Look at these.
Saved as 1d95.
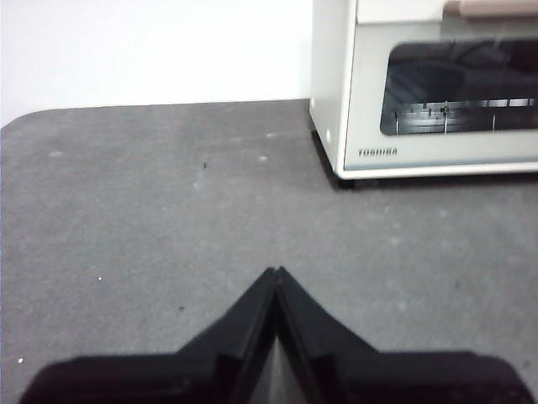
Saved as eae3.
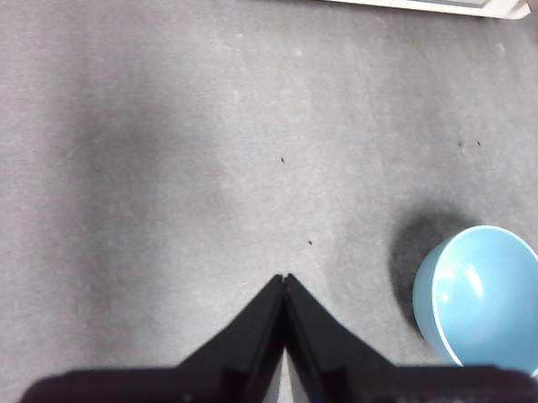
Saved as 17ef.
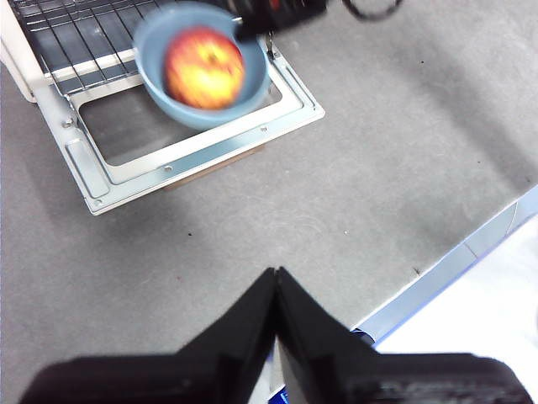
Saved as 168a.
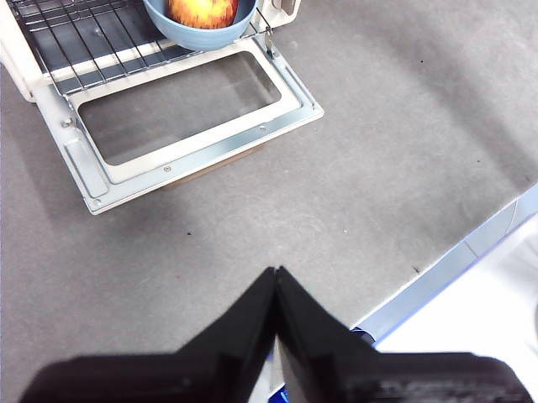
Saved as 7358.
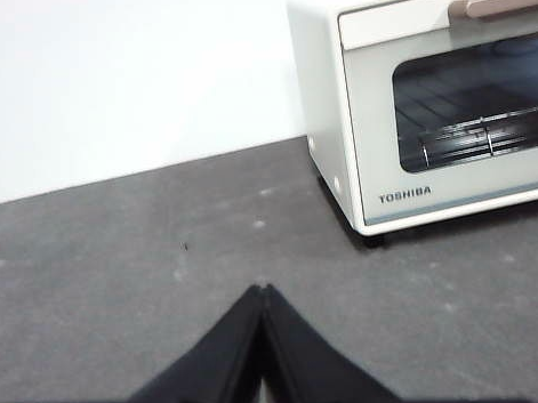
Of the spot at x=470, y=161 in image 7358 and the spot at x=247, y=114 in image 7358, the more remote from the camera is the spot at x=247, y=114 in image 7358.
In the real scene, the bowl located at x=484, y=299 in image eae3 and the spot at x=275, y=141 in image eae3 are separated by 9.2 inches, point to point.
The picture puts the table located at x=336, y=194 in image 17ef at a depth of 19.0 inches.
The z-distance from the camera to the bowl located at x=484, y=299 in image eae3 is 14.2 inches.
